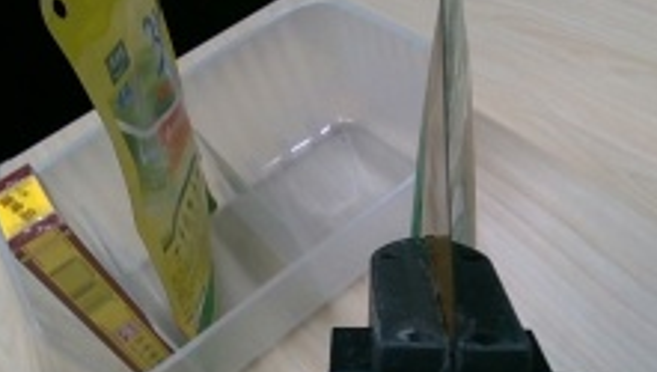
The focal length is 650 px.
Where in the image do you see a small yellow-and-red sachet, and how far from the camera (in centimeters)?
[78, 281], 28.7 centimeters

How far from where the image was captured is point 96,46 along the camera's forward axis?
232 mm

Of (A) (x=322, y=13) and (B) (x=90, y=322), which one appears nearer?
(B) (x=90, y=322)

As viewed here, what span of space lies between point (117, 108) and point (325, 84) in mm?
222

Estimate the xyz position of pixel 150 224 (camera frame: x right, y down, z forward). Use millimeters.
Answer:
(-73, 16, 270)

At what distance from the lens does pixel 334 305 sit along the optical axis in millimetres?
356

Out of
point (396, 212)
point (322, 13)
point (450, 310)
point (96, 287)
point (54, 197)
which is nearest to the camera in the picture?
point (450, 310)

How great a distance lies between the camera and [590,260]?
326 millimetres

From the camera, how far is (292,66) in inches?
16.94

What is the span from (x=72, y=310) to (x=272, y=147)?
0.623 ft

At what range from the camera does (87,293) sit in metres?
0.29

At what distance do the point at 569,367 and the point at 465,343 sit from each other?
24.3cm

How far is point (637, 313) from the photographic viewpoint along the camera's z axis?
297 millimetres

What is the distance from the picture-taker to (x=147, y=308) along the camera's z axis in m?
0.40

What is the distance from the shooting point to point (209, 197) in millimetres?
429

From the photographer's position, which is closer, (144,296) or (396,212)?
(396,212)

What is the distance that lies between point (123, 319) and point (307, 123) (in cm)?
19.9

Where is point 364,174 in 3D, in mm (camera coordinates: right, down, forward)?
(24, -7, 424)

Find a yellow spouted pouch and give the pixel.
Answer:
[135, 108]
